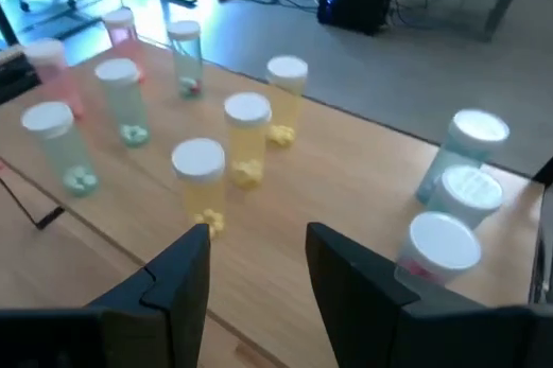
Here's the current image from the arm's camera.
Prompt: If the pink bottle seen at x=44, y=51 were dragged vertically to the bottom of the photo, would the bottom-right quarter contain it?
A. no
B. yes
Response: A

Prompt: Splitting the image down the middle and listing items per half, on which half's list, right or left, does the pink bottle seen at x=44, y=51 not appear?
A. right
B. left
Response: A

